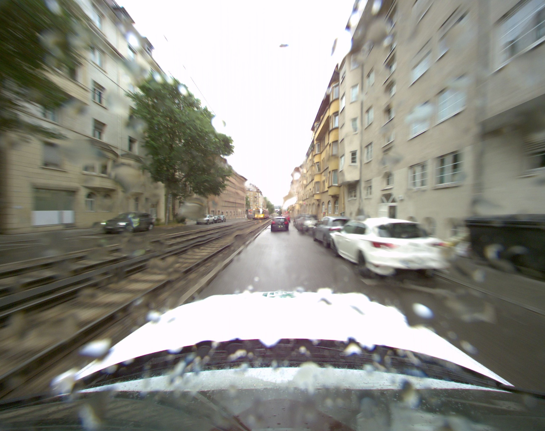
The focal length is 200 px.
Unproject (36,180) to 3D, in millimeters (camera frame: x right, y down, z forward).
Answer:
(-16034, -2222, 13607)

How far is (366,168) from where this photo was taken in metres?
15.7

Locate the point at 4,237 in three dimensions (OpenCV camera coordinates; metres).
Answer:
(-16.12, 1.33, 12.10)

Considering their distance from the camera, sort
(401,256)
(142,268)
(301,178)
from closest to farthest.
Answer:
(401,256) → (142,268) → (301,178)

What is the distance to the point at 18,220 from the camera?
41.7 ft

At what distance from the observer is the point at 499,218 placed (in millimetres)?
5161

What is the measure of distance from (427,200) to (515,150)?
11.8 ft

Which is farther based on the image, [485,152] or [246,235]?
[246,235]

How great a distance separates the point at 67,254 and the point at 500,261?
1347 cm

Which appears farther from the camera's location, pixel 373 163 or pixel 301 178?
pixel 301 178

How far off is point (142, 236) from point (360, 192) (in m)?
17.1

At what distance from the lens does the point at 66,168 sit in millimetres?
15547

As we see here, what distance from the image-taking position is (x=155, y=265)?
21.3 feet

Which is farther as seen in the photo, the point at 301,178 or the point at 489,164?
the point at 301,178

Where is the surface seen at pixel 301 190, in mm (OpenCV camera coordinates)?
(7728, -7064, 62614)

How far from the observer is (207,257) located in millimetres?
7805

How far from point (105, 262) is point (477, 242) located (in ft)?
36.4

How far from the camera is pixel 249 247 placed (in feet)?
32.2

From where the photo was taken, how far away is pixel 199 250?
369 inches

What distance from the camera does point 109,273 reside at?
544 centimetres

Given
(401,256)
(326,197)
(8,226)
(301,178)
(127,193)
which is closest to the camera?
(401,256)

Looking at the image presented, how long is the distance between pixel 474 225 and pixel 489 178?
1.99 metres

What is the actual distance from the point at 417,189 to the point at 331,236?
5232mm
